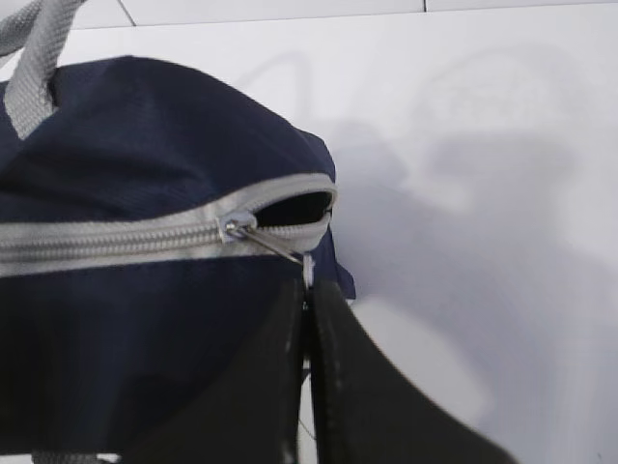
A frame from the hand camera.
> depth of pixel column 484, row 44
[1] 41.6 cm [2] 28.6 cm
[1]
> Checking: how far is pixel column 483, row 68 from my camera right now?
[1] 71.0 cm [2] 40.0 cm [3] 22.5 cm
[2]
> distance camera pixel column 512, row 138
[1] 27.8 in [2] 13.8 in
[2]
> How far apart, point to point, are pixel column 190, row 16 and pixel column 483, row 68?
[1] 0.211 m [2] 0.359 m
[2]
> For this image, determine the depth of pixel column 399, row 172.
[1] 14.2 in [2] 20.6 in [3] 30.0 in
[1]
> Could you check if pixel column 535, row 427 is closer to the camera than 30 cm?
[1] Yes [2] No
[1]
